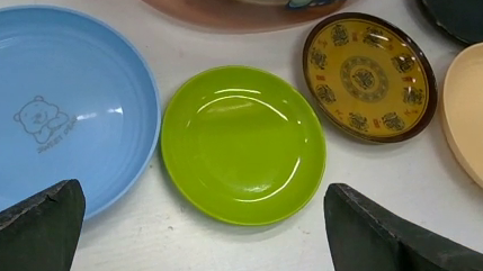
[INFO] true width of the amber plate at (369, 77) (millimetres): 151
[INFO] the blue plate at (29, 98) or the amber plate at (369, 77) farther away: amber plate
[INFO] the lime green plate at (242, 137) width (millimetres): 150
